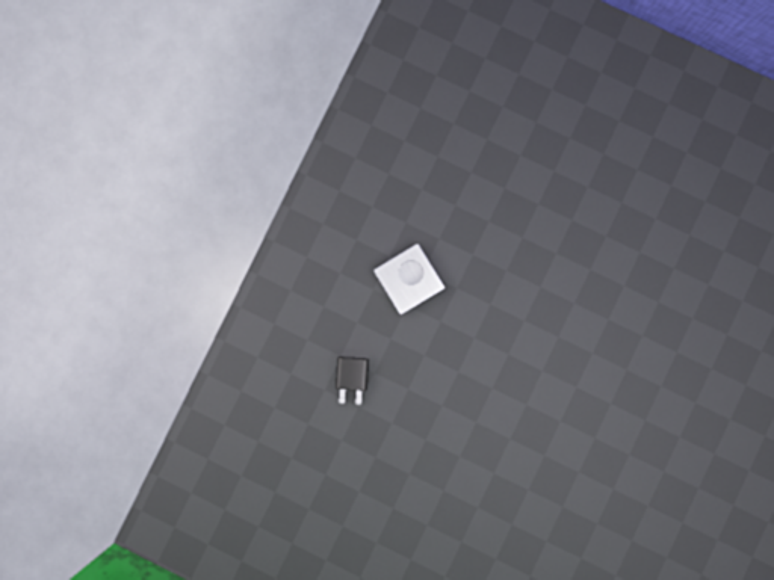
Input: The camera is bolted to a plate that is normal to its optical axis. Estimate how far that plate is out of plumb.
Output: 88 deg
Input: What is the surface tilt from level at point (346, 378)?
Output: 1 deg
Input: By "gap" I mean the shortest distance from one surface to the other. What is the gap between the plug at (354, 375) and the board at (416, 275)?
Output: 0.07 m
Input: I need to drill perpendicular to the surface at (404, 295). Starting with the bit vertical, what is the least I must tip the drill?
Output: 0 deg
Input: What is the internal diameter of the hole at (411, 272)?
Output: 0.03 m
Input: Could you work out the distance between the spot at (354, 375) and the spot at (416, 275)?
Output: 0.16 m
